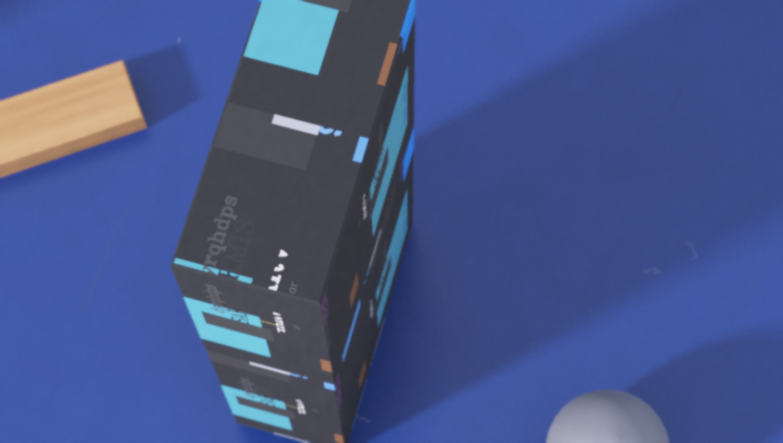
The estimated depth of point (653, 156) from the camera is 24.3 in.
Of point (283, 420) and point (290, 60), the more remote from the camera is point (283, 420).
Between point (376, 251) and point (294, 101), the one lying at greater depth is point (376, 251).
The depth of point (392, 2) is 17.3 in.
